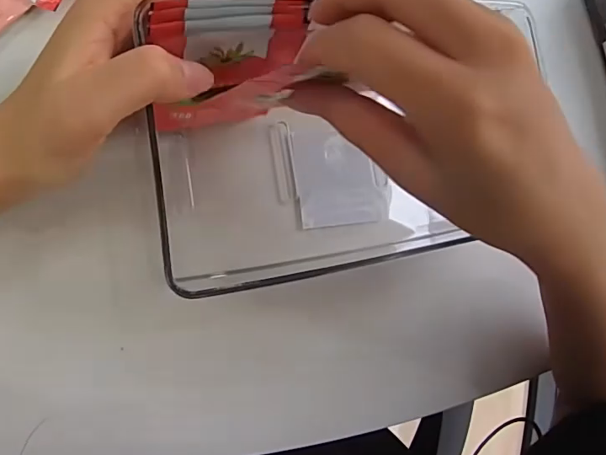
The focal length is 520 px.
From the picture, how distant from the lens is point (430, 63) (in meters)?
0.136

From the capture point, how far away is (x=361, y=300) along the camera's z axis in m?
0.272

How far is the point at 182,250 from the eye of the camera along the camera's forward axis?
0.795ft

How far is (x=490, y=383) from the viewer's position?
12.53 inches

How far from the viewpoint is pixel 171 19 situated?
0.563 feet

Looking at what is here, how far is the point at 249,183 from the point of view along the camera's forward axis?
26.1 cm

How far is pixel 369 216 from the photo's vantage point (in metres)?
0.286

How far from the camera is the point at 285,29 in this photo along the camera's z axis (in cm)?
19.1

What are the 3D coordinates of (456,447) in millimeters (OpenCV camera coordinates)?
(201, 252, 558)

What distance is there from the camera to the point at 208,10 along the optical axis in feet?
0.582
